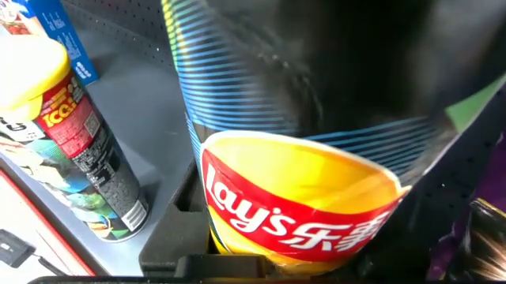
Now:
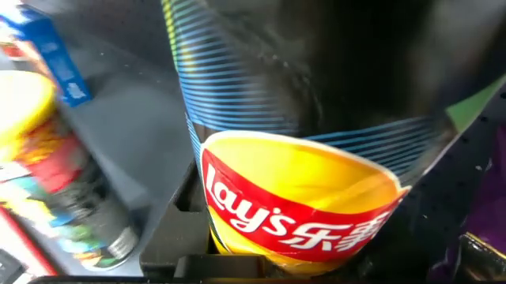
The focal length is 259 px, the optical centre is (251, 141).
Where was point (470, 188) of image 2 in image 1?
[479, 165]
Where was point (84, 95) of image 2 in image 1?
[90, 75]
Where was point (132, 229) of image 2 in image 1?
[142, 204]
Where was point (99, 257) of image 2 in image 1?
[110, 229]
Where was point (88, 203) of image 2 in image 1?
[101, 172]
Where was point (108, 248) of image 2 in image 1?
[120, 220]
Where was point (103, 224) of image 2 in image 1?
[115, 194]
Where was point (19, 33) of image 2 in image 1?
[25, 9]
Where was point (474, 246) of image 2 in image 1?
[485, 212]
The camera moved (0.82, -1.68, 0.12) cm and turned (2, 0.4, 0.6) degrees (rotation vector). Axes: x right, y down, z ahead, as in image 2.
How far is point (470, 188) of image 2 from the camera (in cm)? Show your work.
In image 1: (479, 165)
Lens distortion: small
With the camera's turn undone = (479, 165) rotated by (-2, -0.4, -0.6) degrees = (477, 172)
Parallax in y = 172 − 188 = -16 px
Pixels from centre = 172 − 141 = 31 px
Depth = (focal length × move down − pixels from centre × move ahead) ÷ parallax = (259 × (-1.68) − 31 × 0.12) ÷ (-16) = (-435.12 − 3.72) ÷ (-16) = -438.84 ÷ (-16) = 27.4 cm
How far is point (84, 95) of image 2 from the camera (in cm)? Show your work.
In image 1: (90, 75)
Lens distortion: small
With the camera's turn undone = (90, 75) rotated by (-2, -0.4, -0.6) degrees = (88, 86)
Parallax in y = 86 − 95 = -9 px, too small to triangulate
Depth by eye ≈ 46.4 cm
